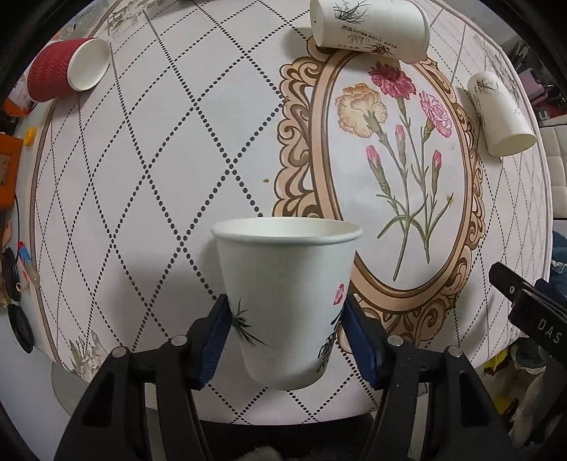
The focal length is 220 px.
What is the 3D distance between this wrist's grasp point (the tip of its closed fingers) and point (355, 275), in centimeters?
5.6

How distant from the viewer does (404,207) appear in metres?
0.148

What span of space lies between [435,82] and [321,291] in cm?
24.7

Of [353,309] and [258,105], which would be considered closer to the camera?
[353,309]

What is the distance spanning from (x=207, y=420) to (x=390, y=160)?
28.9 cm

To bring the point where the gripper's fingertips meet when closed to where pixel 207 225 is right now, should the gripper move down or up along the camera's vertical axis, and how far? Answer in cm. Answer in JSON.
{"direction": "up", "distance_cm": 4.5}

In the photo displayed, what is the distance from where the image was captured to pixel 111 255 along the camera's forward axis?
0.137 metres

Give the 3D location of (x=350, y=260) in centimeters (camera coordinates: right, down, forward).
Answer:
(2.8, 0.9, 8.9)

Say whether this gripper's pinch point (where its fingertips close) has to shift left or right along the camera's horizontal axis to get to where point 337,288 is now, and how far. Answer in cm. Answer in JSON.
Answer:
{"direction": "right", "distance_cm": 2.2}

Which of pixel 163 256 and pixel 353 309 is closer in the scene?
pixel 353 309

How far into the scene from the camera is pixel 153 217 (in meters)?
0.137

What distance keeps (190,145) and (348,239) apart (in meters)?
0.127

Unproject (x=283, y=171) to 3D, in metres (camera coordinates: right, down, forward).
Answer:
(-0.001, -0.046, 0.141)

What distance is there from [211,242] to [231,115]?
92 mm

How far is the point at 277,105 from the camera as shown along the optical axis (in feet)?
0.450

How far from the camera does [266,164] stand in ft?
0.460

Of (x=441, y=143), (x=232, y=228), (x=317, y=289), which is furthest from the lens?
(x=441, y=143)

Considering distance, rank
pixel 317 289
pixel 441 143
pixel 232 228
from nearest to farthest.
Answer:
pixel 317 289 → pixel 232 228 → pixel 441 143

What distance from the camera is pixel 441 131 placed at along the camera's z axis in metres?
0.146

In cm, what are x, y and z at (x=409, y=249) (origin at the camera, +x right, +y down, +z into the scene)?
(9.8, 0.7, 15.1)

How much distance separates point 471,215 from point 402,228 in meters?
0.094

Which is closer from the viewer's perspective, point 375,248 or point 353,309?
point 353,309

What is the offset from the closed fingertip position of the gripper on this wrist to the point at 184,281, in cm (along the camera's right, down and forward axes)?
(-7.1, -0.5, 1.2)

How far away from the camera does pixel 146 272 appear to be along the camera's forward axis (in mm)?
140

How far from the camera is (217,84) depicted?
13.3 cm

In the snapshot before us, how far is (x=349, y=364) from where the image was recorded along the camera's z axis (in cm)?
15.5

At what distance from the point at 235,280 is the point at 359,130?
0.450 ft
